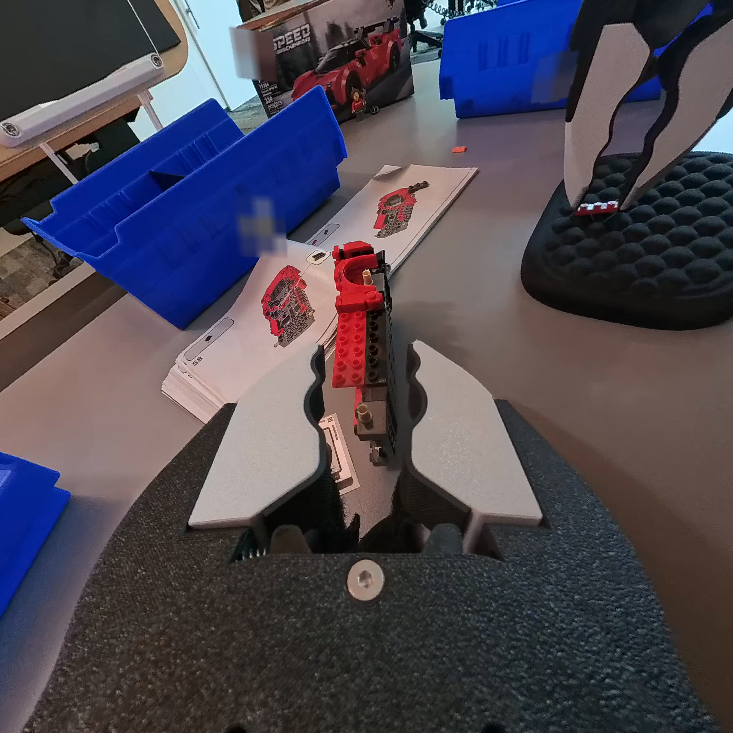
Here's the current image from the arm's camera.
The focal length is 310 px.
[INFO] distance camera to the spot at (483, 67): 0.377 m.
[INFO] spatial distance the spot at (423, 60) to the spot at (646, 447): 3.979 m.
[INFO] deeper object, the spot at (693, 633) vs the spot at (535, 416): The spot at (535, 416).
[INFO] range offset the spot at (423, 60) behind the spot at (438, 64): 2.239 m.
